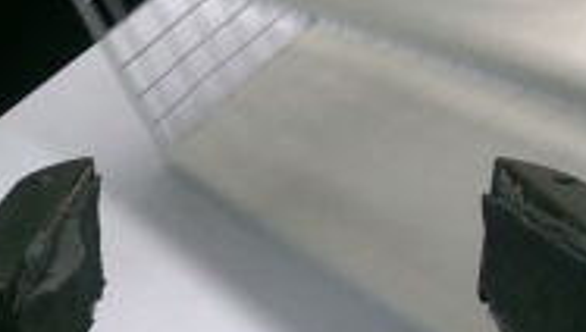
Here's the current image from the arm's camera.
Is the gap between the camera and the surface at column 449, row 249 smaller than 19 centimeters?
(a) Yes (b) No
(b) No
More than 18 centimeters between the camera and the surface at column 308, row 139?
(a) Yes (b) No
(a) Yes
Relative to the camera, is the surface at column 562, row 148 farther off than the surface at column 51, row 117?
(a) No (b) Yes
(a) No
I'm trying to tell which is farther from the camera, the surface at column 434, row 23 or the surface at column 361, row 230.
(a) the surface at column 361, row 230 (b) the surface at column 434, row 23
(a) the surface at column 361, row 230
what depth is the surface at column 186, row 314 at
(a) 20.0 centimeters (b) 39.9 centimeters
(b) 39.9 centimeters
